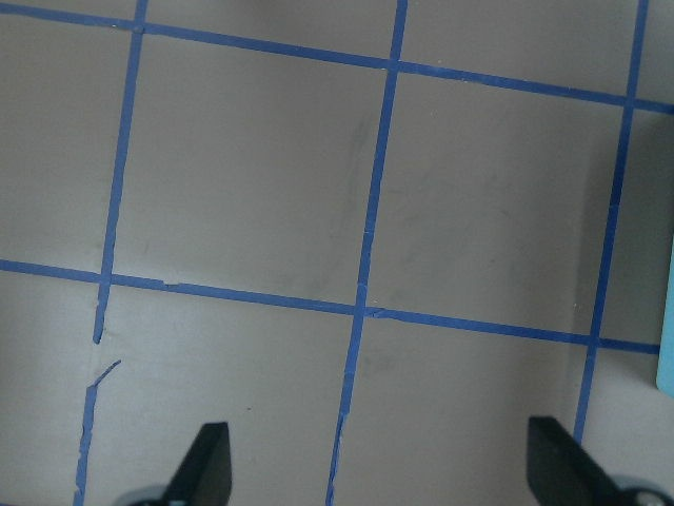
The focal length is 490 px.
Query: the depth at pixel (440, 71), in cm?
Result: 47.0
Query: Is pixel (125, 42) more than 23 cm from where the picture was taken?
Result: Yes
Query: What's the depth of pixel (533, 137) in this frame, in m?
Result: 0.476
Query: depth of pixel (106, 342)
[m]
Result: 0.472
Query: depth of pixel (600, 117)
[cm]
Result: 47.7
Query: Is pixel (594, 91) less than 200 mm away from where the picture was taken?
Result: No
